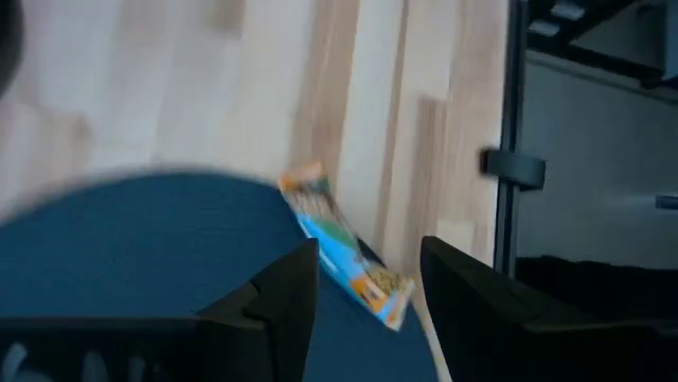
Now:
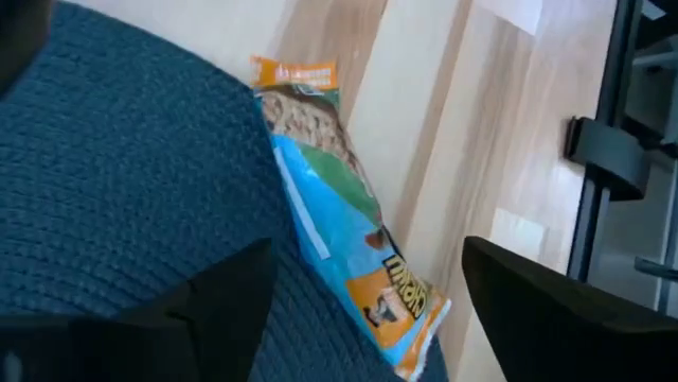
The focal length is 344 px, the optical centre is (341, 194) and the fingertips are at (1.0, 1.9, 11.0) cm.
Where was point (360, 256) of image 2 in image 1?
[352, 269]
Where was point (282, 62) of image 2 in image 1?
[293, 169]
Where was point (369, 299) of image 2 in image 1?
[362, 289]
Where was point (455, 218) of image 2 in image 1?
[411, 227]
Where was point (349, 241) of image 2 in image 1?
[345, 262]
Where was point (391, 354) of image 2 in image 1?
[381, 315]
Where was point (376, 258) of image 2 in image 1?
[361, 268]
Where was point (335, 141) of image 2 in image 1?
[329, 211]
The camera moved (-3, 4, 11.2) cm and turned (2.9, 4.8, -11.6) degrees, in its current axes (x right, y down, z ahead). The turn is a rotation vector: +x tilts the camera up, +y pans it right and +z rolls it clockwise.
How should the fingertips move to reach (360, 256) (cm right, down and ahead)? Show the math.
Same point in image 1: (352, 269)
Lens distortion: small
Without the rotation = (352, 269) rotated by (-2.9, -4.8, 11.6) degrees = (306, 285)
Disparity in x = 306 - 360 = -54 px
Pixels from centre = 306 - 341 = -35 px
Depth = (focal length * move right - pixels from centre * move ahead) / disparity = (344 * (-3) - (-35) * 11.2) / (-54) = (-1032 - (-392)) / (-54) = -640 / (-54) = 11.9 cm
Right of the camera = (x - centre x) * depth / focal length = (360 - 341) * 11.9 / 344 = 0.7 cm
Down from the camera = (y - centre y) * depth / focal length = (256 - 194) * 11.9 / 344 = 2.1 cm
Offset = (right, down, depth) - fingertips = (0.7, 2.1, 11.9) - (1.0, 1.9, 11.0) = (-0.3, 0.2, 0.9) cm
Is that point where the fingertips would close? maybe
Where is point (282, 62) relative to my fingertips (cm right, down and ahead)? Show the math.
Same point in image 1: (293, 169)
Lens distortion: small
Without the rotation = (293, 169) rotated by (-2.9, -4.8, 11.6) degrees = (268, 174)
Disparity in y = 174 - 62 = 112 px
Pixels from centre = 174 - 194 = -20 px
Depth = (focal length * move down - pixels from centre * move ahead) / disparity = (344 * 4 - (-20) * 11.2) / 112 = (1376 - (-224)) / 112 = 1600 / 112 = 14.3 cm
Right of the camera = (x - centre x) * depth / focal length = (282 - 341) * 14.3 / 344 = -2.5 cm
Down from the camera = (y - centre y) * depth / focal length = (62 - 194) * 14.3 / 344 = -5.5 cm
Offset = (right, down, depth) - fingertips = (-2.5, -5.5, 14.3) - (1.0, 1.9, 11.0) = (-3.5, -7.4, 3.3) cm
Is that point where the fingertips would close? no
